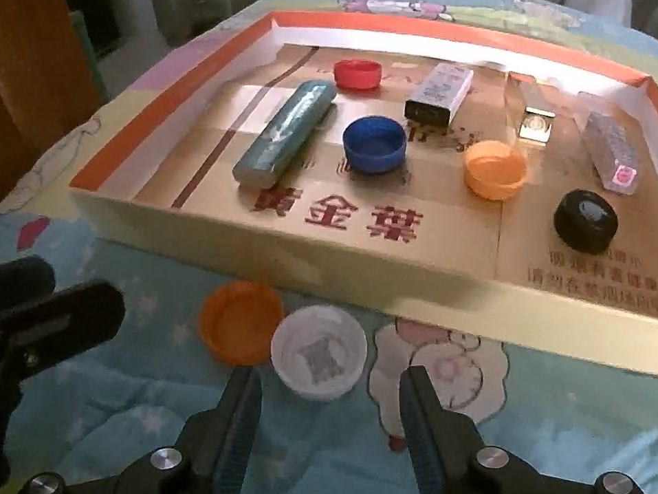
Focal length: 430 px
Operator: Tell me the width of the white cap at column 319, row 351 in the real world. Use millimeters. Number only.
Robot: 30
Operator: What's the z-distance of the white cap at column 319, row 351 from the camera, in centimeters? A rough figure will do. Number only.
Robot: 14
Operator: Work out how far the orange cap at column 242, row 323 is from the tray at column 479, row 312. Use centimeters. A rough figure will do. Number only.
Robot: 8
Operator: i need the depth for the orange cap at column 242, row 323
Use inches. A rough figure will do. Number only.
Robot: 6
